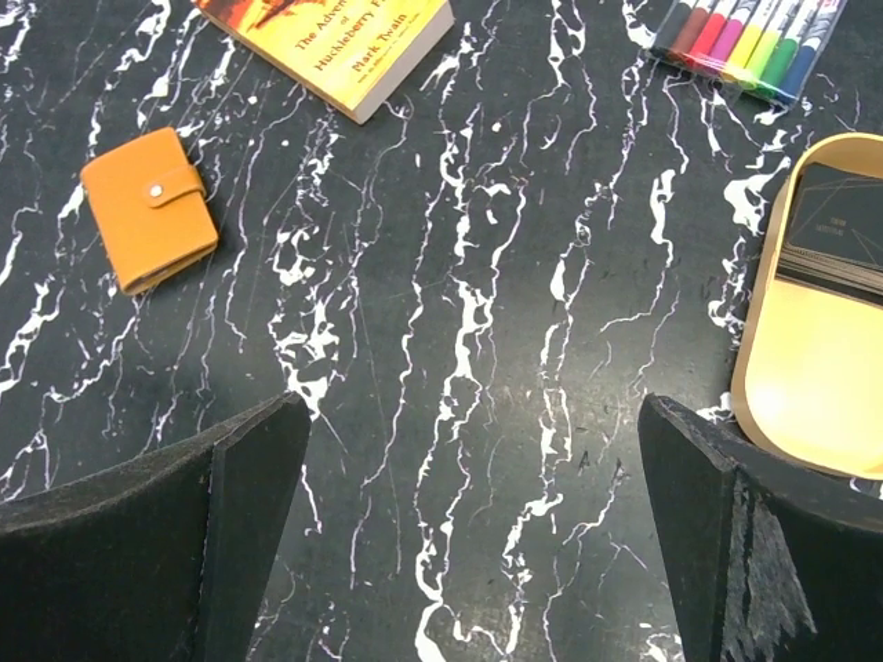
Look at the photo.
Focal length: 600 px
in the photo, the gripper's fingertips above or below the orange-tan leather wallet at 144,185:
below
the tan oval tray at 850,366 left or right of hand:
right
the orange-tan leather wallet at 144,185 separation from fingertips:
38 centimeters
